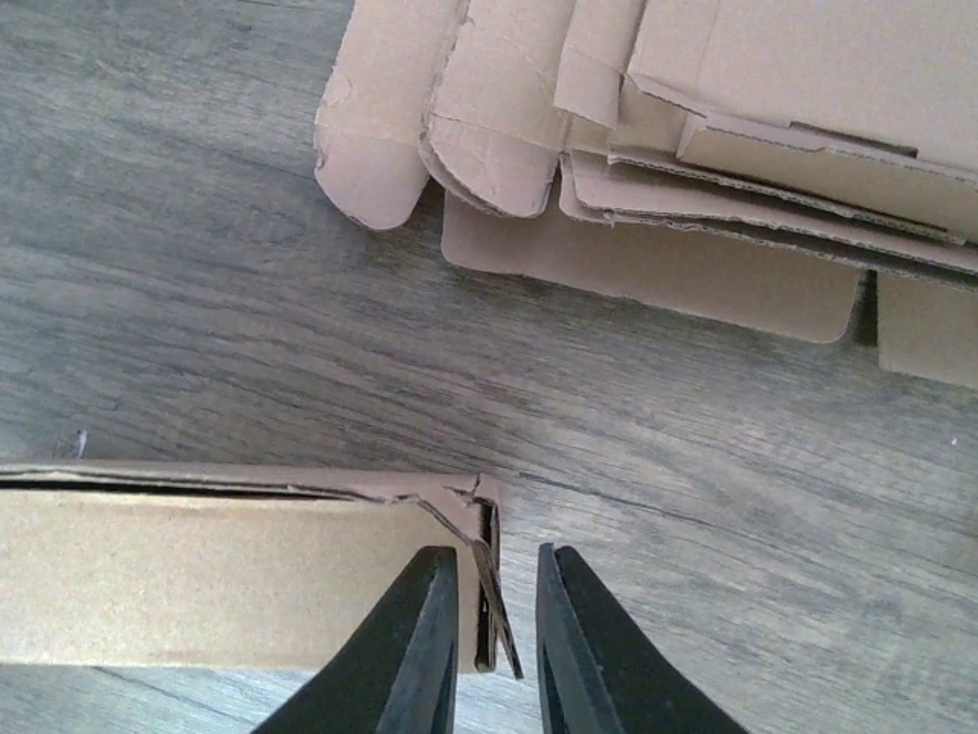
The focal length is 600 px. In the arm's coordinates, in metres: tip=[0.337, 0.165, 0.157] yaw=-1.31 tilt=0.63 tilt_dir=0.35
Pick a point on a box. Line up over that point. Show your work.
Box: at (138, 565)
Going straight down, the gripper lands at: (518, 520)
Offset right in the picture ≈ -0.081 m
Offset up in the picture ≈ -0.003 m
Picture right, in the arm's axes = (cos(yaw), sin(yaw)) = (cos(-1.31), sin(-1.31)) = (0.258, -0.966)
Picture up, in the arm's axes = (-sin(yaw), cos(yaw)) = (0.966, 0.258)
Move = offset right * picture right + offset up * picture up = -0.081 * (0.258, -0.966) + (-0.003) * (0.966, 0.258) = (-0.024, 0.077) m
Target = tip + move = (0.337, 0.165) + (-0.024, 0.077) = (0.313, 0.242) m
Distance to move = sqrt((-0.024)^2 + 0.077^2) = 0.081 m
Lined up to begin with (within 0.02 m)? 0.081 >= 0.02, so no
